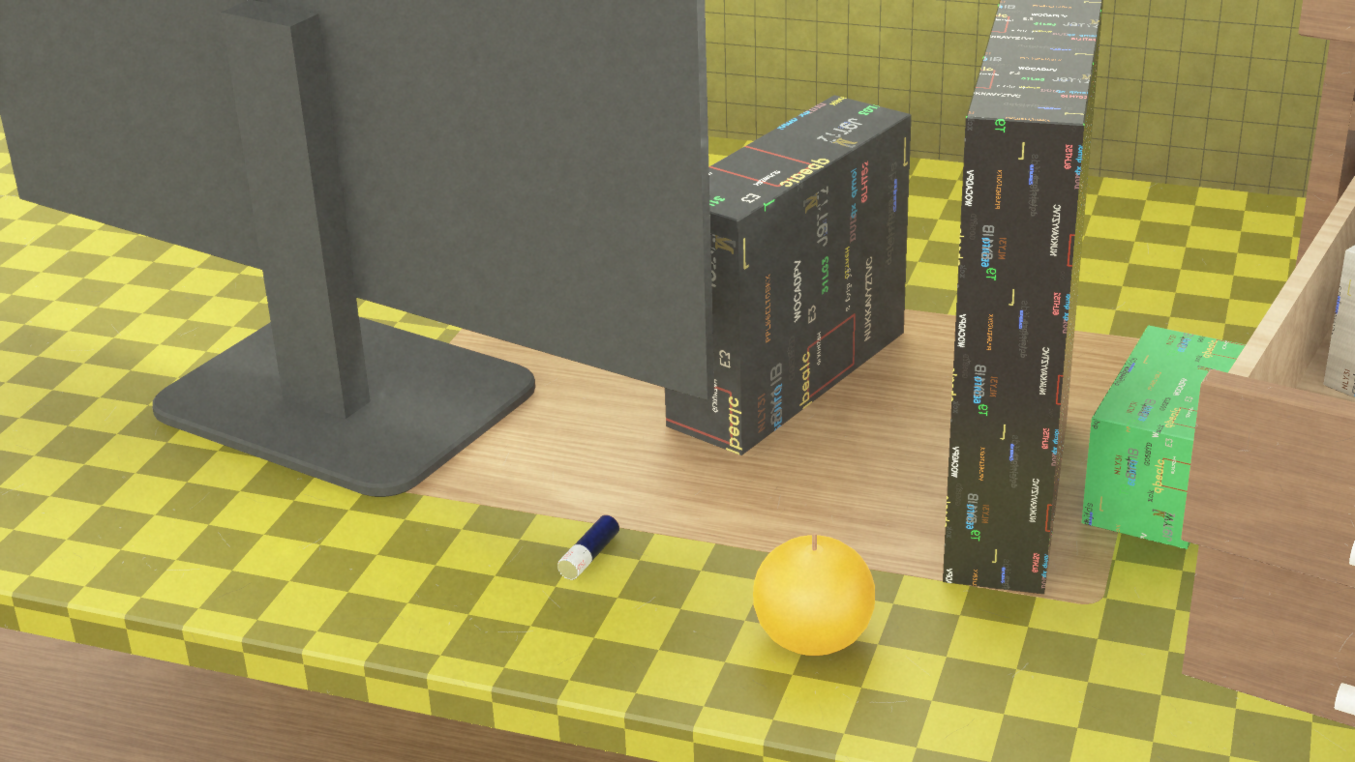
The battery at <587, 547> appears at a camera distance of 110.6 centimetres.
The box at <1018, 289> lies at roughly 98.1 centimetres from the camera.
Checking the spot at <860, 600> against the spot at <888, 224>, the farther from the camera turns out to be the spot at <888, 224>.
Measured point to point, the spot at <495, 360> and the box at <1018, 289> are 44.4 centimetres apart.
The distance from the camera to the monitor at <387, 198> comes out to 116.7 centimetres.
